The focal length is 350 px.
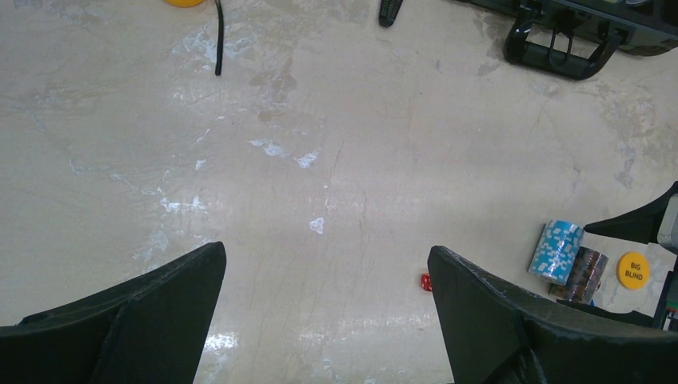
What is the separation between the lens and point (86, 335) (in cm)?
6.7

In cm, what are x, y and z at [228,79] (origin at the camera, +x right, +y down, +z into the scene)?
(-11.8, -11.7, 35.3)

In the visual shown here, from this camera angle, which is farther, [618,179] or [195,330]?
[618,179]

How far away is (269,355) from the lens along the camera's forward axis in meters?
0.351

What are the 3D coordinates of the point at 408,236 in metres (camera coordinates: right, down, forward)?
(0.074, 0.048, 0.389)

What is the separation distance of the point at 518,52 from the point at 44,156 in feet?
1.682

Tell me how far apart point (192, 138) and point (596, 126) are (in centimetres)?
50.0

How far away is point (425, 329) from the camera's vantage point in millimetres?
389

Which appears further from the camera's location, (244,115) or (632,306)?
(632,306)

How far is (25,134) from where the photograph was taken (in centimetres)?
31.2

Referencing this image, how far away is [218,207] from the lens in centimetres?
34.6

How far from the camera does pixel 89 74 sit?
325 mm

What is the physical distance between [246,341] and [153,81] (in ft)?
0.901

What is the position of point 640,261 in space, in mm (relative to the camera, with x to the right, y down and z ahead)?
(398, 91, 456)

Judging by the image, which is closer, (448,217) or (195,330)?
(195,330)

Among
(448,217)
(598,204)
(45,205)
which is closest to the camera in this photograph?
(45,205)

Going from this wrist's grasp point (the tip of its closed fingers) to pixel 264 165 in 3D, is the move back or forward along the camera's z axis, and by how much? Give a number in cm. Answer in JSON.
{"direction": "forward", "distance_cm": 20.9}

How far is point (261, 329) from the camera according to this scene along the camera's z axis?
1.150ft

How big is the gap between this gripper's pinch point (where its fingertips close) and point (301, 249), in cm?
22.0

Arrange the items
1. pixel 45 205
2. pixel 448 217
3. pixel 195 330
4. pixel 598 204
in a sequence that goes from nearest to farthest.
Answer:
pixel 195 330 → pixel 45 205 → pixel 448 217 → pixel 598 204

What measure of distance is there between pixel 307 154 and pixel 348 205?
0.070 m

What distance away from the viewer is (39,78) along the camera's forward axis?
0.316m

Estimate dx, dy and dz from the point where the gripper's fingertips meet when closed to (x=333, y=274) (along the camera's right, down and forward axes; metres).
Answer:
(-0.003, 0.062, 0.220)

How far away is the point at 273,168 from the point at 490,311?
0.299m

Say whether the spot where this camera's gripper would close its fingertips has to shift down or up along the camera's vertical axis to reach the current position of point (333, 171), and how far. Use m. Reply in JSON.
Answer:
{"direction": "up", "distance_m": 0.048}

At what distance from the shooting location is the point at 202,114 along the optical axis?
34.6 centimetres

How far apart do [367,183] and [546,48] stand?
274 mm
